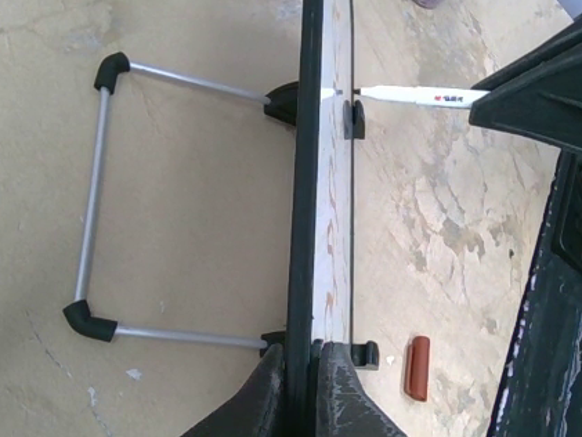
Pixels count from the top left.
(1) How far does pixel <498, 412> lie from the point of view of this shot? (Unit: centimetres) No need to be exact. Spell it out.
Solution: Forty-one centimetres
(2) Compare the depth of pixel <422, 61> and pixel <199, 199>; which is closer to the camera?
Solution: Pixel <199, 199>
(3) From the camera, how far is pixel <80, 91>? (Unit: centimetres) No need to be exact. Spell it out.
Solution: Thirty-three centimetres
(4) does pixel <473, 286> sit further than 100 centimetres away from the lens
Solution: No
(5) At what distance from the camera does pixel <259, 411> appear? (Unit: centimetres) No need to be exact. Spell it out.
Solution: Ten centimetres
